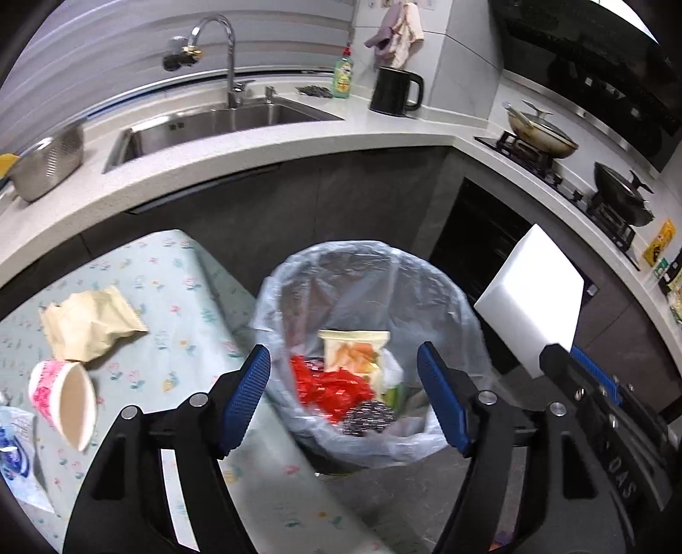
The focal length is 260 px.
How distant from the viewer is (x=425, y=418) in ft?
0.71

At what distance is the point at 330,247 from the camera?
1.016ft

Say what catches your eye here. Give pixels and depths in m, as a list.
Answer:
- steel-wool scourer [369,420]: 0.325 m
- trash bin [299,272]: 0.295 m
- red wrapper [328,388]: 0.342 m
- snack packet [352,352]: 0.394 m

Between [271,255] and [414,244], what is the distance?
674mm

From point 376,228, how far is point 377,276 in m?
0.50

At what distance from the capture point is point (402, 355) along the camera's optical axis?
1.341 ft

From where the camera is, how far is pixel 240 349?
0.24 meters

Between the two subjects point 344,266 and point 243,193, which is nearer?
point 344,266

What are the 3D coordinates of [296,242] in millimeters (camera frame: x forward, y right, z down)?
(644, -112, -85)

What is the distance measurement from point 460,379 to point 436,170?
0.88 metres

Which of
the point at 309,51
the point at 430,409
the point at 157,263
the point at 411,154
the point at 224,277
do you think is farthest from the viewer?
the point at 309,51

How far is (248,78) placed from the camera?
733 mm

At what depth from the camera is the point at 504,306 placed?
12.8 cm

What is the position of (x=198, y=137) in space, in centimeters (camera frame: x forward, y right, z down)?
(67.6, -46.9, -45.5)

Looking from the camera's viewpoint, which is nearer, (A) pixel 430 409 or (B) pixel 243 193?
(A) pixel 430 409

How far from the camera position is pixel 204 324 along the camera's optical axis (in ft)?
0.76

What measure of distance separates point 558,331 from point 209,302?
30.5 centimetres

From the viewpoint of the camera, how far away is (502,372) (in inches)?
36.53
